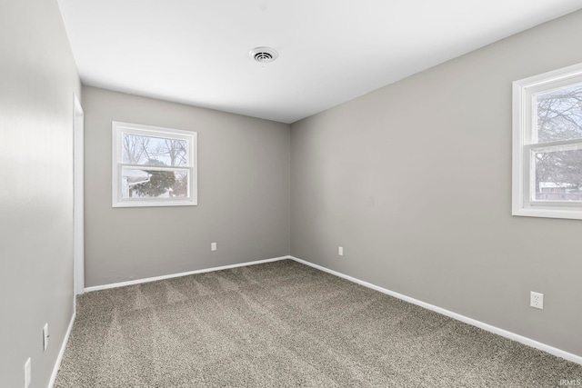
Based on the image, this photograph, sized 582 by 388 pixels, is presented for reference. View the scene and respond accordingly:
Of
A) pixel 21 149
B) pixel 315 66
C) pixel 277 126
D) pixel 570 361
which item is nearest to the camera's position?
pixel 21 149

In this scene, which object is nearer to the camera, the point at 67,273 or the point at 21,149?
the point at 21,149

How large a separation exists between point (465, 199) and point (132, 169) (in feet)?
12.4

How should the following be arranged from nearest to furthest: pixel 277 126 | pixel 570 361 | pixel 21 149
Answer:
pixel 21 149 < pixel 570 361 < pixel 277 126

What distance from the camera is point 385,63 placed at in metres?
2.73

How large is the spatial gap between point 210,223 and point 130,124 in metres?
1.68

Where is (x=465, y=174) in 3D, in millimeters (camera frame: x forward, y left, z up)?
(2555, -1570, 180)

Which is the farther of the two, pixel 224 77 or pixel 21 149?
pixel 224 77

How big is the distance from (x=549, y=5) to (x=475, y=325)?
248 centimetres

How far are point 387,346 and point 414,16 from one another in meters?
2.45

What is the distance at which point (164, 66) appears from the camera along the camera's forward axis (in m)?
2.79

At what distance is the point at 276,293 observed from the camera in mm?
3297

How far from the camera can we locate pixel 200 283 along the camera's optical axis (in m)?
3.58

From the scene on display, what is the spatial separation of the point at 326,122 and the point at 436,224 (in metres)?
2.17

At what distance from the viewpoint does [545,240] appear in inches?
82.4

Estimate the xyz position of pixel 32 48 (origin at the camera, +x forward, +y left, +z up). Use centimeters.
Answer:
(137, 125, 70)

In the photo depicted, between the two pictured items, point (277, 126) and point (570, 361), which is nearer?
point (570, 361)

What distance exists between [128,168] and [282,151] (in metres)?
2.34

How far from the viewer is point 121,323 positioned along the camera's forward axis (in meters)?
2.53

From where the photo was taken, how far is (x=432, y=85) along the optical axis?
2.80 m

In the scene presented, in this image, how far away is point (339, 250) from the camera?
396 cm

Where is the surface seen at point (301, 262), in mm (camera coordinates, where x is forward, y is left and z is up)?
(4664, -172, -1122)

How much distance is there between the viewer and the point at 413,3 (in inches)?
74.7
